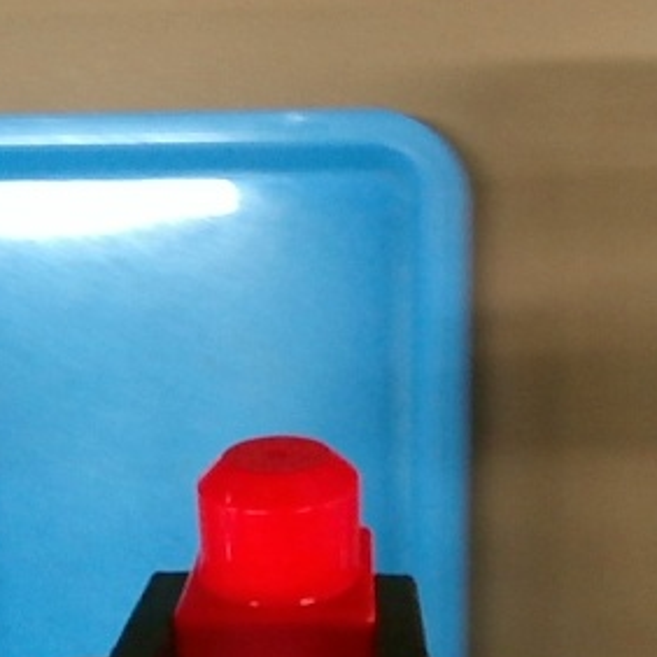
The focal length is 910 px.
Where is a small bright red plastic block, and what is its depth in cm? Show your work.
Pixel: (273, 646)
Edge pixels: (175, 632), (375, 626)
Apparent size = sqrt((375 - 175)^2 + (632 - 626)^2) = 200 px
Real size: about 3.1 cm
Distance = focal length * real size / apparent size = 910 * 3.1 / 200 = 14.1 cm
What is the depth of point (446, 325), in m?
0.367
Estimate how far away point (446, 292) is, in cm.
36.6
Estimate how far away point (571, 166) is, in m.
0.384
